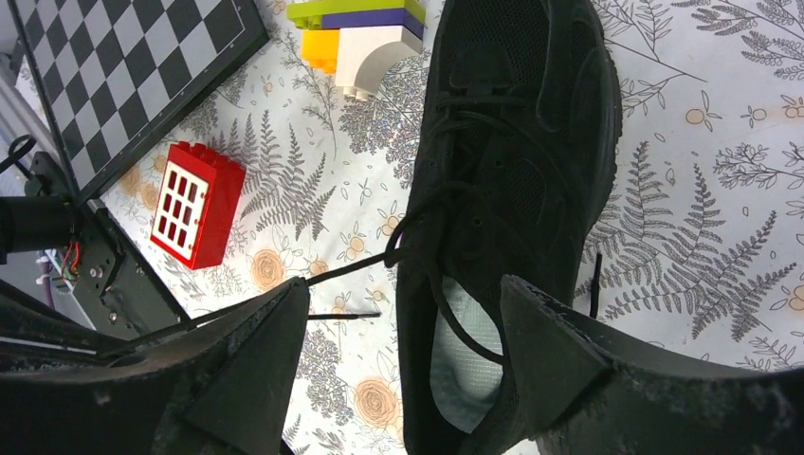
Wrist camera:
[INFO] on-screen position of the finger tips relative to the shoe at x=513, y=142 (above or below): below
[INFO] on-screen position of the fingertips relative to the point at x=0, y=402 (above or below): above
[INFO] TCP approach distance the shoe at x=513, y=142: 72 mm
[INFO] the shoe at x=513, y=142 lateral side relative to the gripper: right
